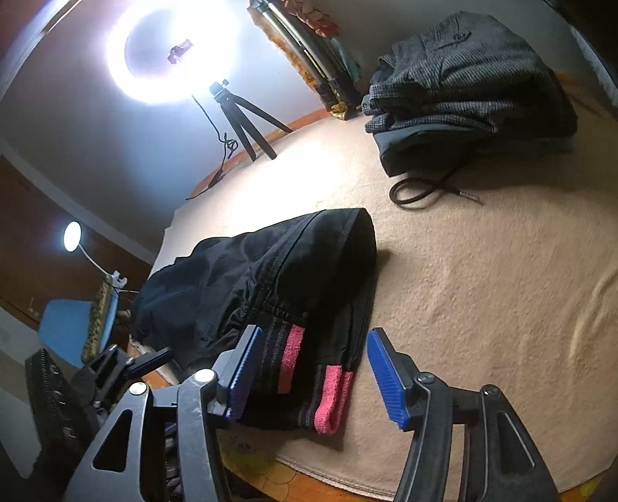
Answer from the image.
1. Depth-wise, the surface at (343, 421) or the surface at (395, 370): which comes first?
[a] the surface at (343, 421)
[b] the surface at (395, 370)
[b]
2. distance camera the surface at (489, 211)
[a] 14.6 cm
[b] 27.6 cm
[a]
3. How far away from the viewer does the surface at (335, 191) sit?
[a] 27.0 cm
[b] 48.5 cm
[c] 15.0 cm
[a]
4. The surface at (308, 372) — depth?
[a] 16.7 cm
[b] 9.3 cm
[a]
5. am i right that the surface at (231, 229) is further from camera than the surface at (356, 148)
[a] Yes
[b] No
[a]
